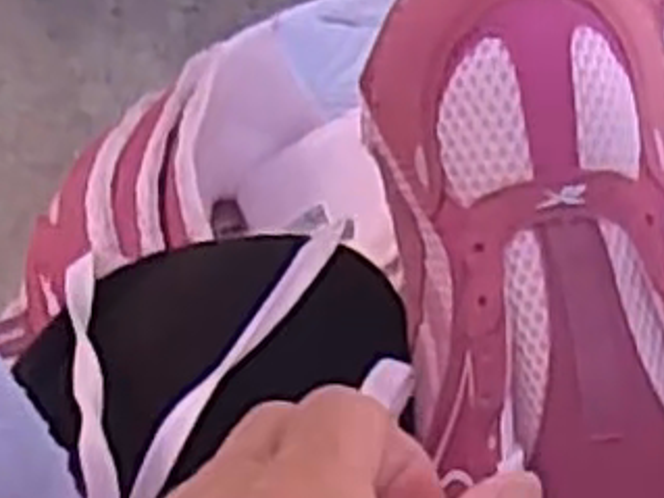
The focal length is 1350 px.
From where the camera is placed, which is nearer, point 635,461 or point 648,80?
point 635,461

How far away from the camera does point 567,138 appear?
346 mm

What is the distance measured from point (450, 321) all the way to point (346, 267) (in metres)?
0.072

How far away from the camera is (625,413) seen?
1.094 ft

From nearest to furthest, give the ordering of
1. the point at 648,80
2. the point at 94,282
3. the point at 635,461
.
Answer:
the point at 635,461 < the point at 648,80 < the point at 94,282

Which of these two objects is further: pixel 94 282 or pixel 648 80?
pixel 94 282

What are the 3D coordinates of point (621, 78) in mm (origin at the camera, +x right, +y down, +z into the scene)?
(78, -46, 359)

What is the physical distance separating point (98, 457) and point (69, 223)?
0.229 metres

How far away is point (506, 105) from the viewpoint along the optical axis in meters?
0.348

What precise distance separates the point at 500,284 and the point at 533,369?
0.078 feet

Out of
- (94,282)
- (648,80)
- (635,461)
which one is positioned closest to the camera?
(635,461)

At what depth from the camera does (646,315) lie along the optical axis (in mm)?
342

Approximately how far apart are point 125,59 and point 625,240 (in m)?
0.499

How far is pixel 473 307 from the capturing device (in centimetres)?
35.1

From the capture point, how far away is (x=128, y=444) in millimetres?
357

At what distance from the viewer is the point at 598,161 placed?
0.351 metres

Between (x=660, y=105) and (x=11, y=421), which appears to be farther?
(x=660, y=105)

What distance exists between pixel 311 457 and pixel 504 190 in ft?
0.357

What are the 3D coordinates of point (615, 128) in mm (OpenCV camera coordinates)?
(76, -32, 356)

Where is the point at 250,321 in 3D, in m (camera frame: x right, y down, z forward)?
(-0.022, 0.020, 0.375)

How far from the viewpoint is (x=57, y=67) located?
800mm

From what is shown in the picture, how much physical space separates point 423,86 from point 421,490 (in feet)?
0.373

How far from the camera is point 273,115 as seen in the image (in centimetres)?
56.4
